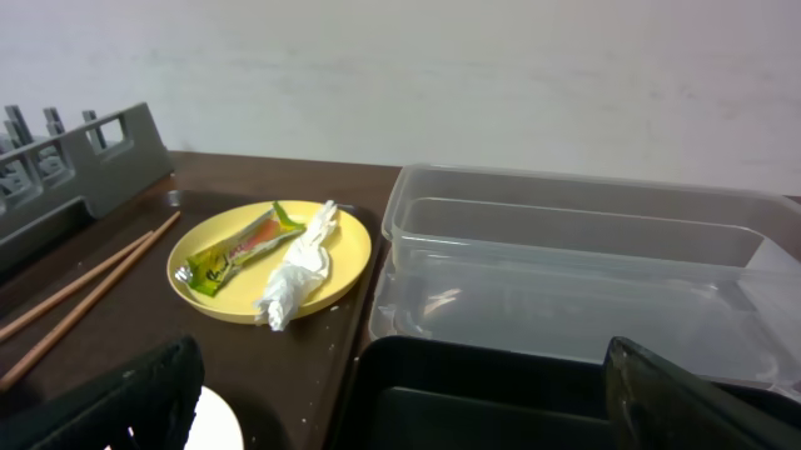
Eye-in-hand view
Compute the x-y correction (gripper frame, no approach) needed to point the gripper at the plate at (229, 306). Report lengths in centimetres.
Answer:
Left: 14.2 centimetres / down: 13.4 centimetres
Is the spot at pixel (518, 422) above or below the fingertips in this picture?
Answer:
Below
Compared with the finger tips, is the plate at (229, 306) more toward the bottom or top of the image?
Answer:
Top
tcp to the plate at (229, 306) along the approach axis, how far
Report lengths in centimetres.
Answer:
20.7 centimetres
